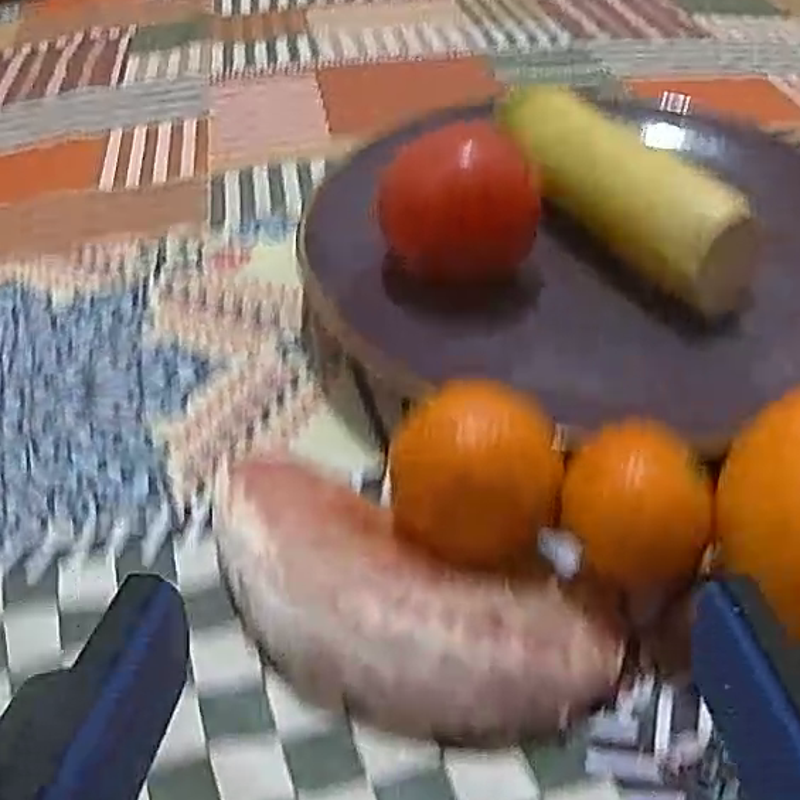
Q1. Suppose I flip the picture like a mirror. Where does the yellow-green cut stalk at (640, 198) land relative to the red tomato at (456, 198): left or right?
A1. left

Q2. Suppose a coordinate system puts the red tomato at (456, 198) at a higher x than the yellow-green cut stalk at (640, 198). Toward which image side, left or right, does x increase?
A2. left

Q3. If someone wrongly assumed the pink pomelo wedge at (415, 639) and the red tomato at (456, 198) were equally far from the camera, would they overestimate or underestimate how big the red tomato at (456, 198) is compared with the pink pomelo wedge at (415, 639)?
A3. underestimate

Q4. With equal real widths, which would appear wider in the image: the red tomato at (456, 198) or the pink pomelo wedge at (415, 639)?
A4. the pink pomelo wedge

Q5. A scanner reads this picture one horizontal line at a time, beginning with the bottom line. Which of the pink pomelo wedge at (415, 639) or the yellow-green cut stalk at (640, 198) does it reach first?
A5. the pink pomelo wedge

